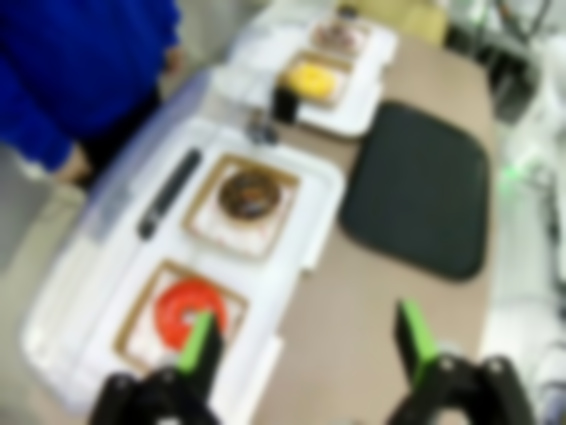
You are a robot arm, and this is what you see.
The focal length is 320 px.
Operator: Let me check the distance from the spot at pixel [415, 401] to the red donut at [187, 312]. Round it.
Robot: 36 cm.
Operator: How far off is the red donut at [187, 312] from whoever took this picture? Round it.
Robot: 38 cm.
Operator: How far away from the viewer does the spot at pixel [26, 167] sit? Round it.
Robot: 152 cm.
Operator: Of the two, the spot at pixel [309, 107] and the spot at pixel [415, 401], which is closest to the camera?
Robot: The spot at pixel [415, 401].
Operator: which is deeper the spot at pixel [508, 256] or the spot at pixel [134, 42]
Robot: The spot at pixel [508, 256].
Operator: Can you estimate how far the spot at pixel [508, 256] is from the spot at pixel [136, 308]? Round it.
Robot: 77 cm.
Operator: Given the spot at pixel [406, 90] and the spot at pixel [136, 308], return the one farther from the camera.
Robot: The spot at pixel [406, 90].
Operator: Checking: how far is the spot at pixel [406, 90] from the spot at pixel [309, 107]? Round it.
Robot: 26 cm.
